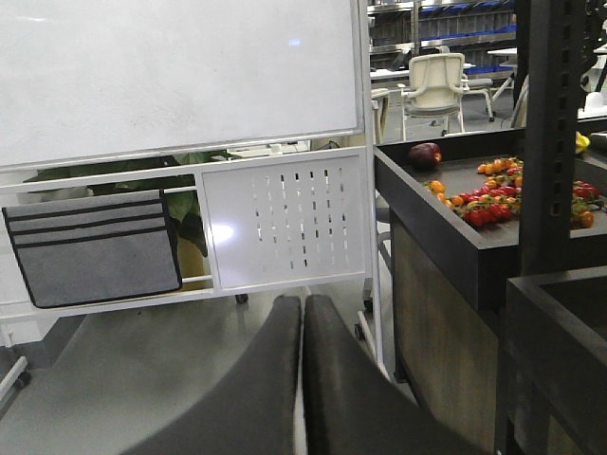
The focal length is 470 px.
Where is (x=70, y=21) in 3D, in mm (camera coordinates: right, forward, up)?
(-535, 1099, 446)

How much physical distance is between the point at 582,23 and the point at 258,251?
3.170 ft

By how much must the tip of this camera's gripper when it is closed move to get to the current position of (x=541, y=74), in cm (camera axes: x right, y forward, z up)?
(27.3, 41.8, 18.8)

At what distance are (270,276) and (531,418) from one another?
2.650 feet

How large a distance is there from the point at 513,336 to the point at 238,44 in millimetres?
896

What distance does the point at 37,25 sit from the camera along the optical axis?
1.096 meters

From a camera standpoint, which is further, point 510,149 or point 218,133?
point 510,149

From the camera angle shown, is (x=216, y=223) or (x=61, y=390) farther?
(x=61, y=390)

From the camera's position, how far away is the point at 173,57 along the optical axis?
113.9cm

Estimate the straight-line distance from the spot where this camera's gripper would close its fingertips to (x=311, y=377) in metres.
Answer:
0.028

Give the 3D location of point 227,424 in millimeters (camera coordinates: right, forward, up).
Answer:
(-10, 65, -29)

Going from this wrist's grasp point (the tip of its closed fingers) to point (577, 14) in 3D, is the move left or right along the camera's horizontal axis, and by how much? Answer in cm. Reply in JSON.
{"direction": "right", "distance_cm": 30.0}

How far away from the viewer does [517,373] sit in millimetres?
685

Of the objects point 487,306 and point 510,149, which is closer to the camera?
point 487,306

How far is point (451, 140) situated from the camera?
135.1cm

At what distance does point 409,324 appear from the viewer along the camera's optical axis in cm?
129.9

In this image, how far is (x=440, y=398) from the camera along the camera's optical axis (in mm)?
1110

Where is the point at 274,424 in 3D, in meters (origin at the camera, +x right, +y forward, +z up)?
(-0.004, 0.065, -0.029)

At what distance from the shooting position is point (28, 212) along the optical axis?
121.1 cm

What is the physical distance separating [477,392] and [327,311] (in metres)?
0.897

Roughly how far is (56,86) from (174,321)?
1.151 metres

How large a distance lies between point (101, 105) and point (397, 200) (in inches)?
29.59

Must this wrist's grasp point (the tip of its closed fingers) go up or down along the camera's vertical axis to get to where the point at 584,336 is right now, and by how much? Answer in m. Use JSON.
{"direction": "down", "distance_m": 0.089}

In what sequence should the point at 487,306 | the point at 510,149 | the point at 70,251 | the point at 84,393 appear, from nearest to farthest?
1. the point at 487,306
2. the point at 70,251
3. the point at 510,149
4. the point at 84,393

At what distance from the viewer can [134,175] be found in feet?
3.923

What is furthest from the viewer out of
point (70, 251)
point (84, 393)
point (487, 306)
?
point (84, 393)

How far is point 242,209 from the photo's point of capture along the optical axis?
1.277 meters
